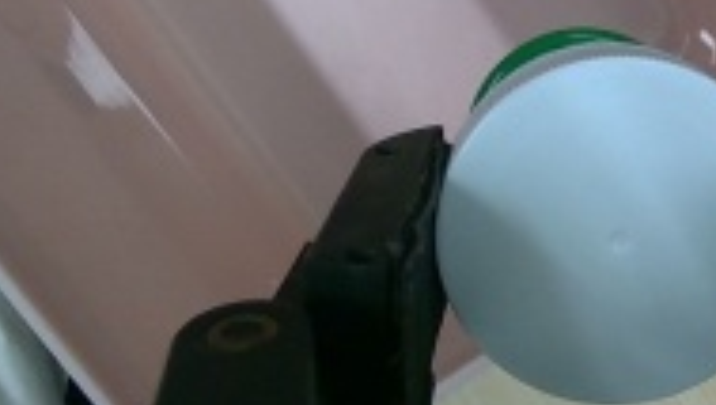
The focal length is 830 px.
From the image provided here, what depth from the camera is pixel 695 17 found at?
0.248 m

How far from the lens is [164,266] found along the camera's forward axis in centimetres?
30.0

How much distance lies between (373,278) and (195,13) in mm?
222

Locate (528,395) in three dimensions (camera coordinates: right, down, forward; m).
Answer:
(0.061, 0.069, 0.293)

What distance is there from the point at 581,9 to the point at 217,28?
117 mm

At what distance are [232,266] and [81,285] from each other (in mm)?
114

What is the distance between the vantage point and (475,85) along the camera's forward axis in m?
0.266

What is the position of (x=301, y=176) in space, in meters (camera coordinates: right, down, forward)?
(-0.017, -0.009, 0.284)

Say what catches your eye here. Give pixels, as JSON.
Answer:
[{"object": "white-capped bottle", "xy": [611, 251]}]

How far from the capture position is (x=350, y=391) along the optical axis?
0.076 m

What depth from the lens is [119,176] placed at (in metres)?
0.295

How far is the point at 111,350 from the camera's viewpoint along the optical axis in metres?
0.179

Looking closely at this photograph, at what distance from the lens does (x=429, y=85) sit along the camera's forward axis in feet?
0.884

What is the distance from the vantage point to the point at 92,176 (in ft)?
0.974
